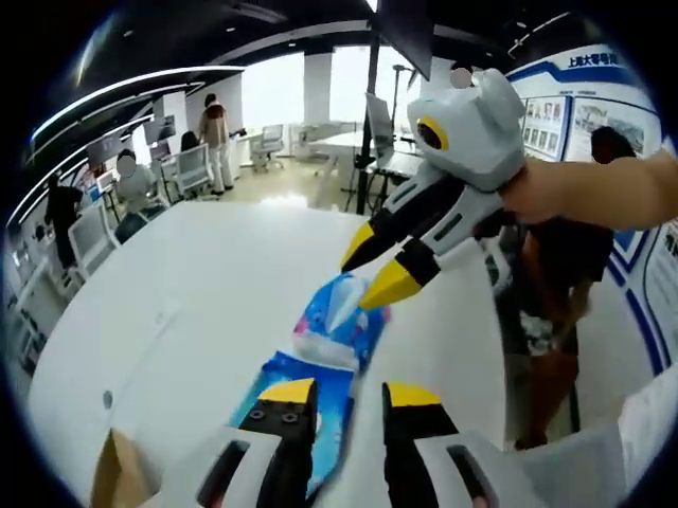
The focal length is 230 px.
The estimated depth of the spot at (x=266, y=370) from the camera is 0.23 metres.
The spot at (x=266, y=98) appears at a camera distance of 3.36 metres.
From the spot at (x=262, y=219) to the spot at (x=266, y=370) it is 0.47 metres.
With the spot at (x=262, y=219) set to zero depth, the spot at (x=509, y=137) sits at -0.49 metres.
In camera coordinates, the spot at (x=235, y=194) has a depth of 2.76 metres.
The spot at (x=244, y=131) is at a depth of 3.41 metres.
